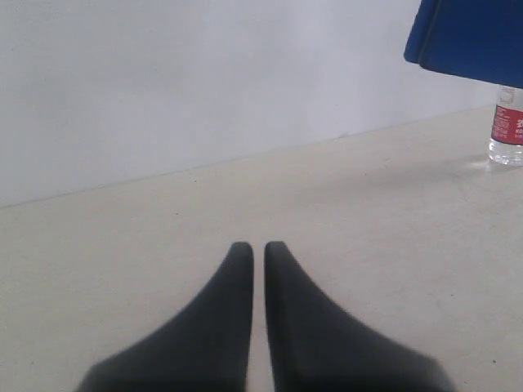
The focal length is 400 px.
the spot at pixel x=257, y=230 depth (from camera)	0.516 metres
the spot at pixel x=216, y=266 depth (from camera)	0.459 metres
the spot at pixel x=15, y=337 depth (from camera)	0.387 metres
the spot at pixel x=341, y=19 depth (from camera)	0.630 metres
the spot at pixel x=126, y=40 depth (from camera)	0.541 metres
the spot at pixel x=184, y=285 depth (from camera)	0.435 metres
